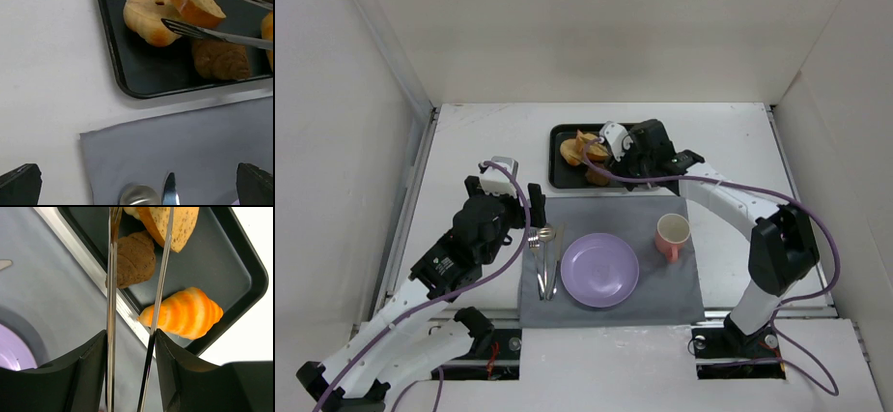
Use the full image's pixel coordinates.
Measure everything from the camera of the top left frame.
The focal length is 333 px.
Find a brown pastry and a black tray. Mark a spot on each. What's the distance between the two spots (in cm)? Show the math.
Brown pastry: at (222, 58), depth ≈ 42.4 cm
Black tray: at (108, 37), depth ≈ 46.3 cm
Difference across the image ≈ 15.5 cm
Depth difference = 46.3 - 42.4 = 3.9 cm
Straight-line distance = √(difference across the image² + depth difference²) = √(15.5² + 3.9²) = 16.0 cm
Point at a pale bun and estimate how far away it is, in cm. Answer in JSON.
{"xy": [147, 15], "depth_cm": 44.7}
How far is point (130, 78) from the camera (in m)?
0.461
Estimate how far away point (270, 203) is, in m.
0.108
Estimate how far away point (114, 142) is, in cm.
41.8
